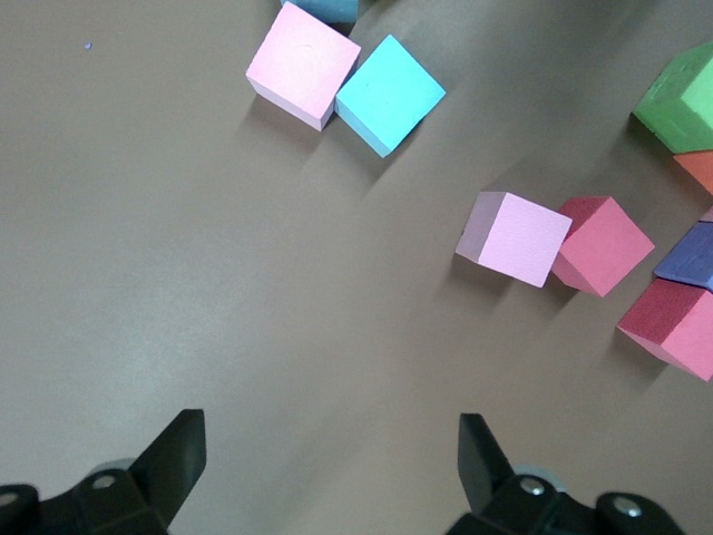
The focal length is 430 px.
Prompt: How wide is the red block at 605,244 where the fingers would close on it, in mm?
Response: 77 mm

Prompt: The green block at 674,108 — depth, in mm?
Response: 345 mm

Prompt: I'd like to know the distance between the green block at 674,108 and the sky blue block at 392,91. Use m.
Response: 0.231 m

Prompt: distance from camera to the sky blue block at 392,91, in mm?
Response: 318 mm

